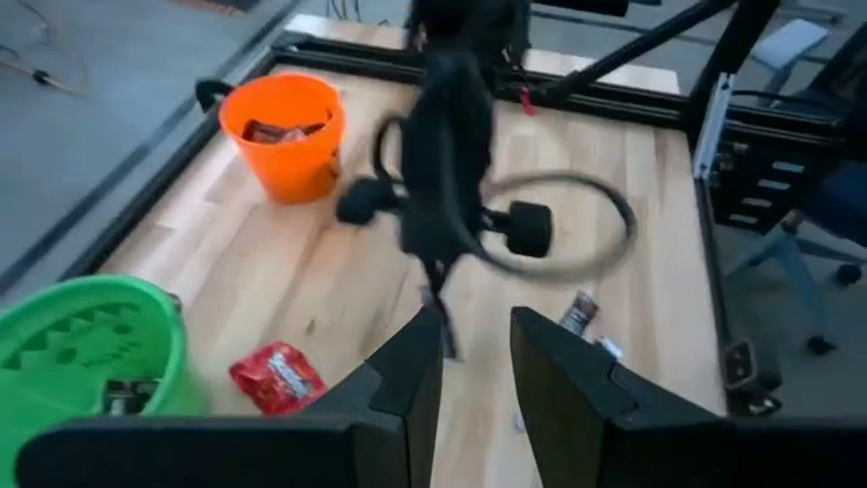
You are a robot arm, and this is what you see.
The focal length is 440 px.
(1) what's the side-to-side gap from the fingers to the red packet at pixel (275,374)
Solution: My estimate is 0.175 meters left.
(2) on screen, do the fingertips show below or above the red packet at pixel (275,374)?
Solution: In the photo, the fingertips are above the red packet at pixel (275,374).
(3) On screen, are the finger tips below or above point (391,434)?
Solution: The finger tips appear above point (391,434) in the picture.
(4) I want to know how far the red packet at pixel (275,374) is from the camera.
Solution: Approximately 0.442 meters.
